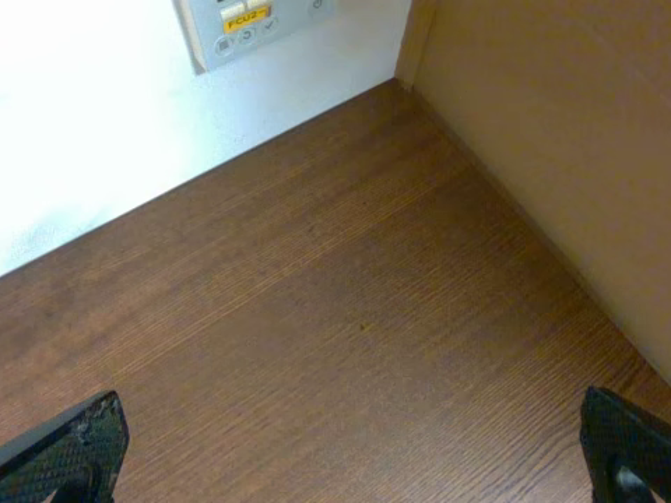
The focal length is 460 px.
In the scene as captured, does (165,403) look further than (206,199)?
No

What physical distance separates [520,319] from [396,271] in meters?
0.13

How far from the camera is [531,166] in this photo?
1.489 ft

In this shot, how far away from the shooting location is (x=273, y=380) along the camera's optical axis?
1.320 ft

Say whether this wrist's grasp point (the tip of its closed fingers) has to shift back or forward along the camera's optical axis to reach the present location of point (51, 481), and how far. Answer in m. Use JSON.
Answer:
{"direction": "back", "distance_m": 0.021}

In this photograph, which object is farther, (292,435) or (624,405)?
(292,435)

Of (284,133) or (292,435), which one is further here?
(284,133)

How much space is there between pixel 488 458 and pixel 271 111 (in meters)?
0.39

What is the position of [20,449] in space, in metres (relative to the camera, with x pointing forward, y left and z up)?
(0.069, 0.048, -0.030)

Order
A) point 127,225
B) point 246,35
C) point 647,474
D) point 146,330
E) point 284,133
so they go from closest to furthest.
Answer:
point 647,474
point 246,35
point 146,330
point 127,225
point 284,133

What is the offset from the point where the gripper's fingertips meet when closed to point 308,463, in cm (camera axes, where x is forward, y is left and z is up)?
(28.2, 2.4, -14.2)

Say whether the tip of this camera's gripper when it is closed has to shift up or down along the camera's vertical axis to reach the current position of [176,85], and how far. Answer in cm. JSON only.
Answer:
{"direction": "up", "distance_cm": 16.9}

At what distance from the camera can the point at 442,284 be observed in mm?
446

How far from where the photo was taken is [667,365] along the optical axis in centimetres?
42.7

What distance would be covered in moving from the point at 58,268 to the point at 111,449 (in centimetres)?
40.5

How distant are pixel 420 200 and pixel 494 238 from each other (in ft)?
0.28

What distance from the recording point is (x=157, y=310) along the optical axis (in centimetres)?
42.1

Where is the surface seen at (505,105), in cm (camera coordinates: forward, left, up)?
(44.6, -16.9, 14.5)

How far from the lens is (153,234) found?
450mm

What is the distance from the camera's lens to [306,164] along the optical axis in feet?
1.61

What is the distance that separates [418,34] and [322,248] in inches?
10.07

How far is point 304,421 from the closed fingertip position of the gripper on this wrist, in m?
0.32

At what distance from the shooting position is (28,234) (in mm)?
403

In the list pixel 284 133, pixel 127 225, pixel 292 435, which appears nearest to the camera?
pixel 292 435

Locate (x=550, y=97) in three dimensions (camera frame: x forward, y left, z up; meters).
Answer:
(0.399, -0.191, 0.138)

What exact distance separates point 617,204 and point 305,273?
11.37 inches

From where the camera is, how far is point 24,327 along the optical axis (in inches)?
16.07
